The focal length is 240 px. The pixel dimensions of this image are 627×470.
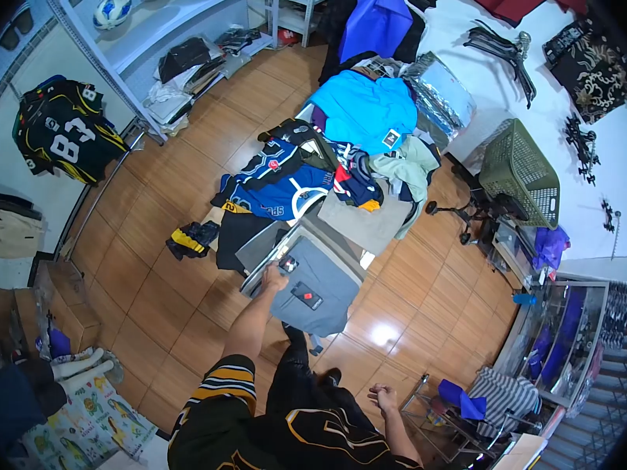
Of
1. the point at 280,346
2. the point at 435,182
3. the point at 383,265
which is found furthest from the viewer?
the point at 435,182

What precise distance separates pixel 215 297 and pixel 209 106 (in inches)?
52.77

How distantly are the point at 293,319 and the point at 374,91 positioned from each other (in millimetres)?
1085

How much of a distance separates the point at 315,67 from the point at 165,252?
1751 millimetres

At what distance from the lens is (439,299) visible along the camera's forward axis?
1.487 metres

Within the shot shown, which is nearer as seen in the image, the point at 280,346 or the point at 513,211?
the point at 513,211

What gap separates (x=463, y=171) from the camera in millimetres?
1440

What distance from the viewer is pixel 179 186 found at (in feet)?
4.403

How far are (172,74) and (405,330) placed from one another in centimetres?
225.9

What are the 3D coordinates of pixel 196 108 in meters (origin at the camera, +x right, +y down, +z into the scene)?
(-0.843, -0.928, 1.424)

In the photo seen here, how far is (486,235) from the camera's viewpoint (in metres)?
1.430

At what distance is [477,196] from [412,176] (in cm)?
69.9

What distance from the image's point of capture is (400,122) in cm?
97.7

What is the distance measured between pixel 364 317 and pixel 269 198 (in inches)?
39.38

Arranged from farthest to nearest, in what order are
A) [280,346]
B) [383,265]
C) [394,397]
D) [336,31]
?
[383,265] > [280,346] > [336,31] > [394,397]

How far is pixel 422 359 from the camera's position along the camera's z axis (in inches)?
55.81

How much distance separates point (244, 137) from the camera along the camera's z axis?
56.89 inches

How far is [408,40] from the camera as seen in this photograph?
0.787 metres

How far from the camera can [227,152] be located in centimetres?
141.6

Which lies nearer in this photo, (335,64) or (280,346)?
(335,64)

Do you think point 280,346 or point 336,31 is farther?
point 280,346

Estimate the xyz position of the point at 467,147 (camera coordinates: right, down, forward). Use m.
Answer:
(1.129, -0.642, 1.407)

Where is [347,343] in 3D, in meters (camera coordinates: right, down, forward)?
(0.218, 0.685, 1.413)
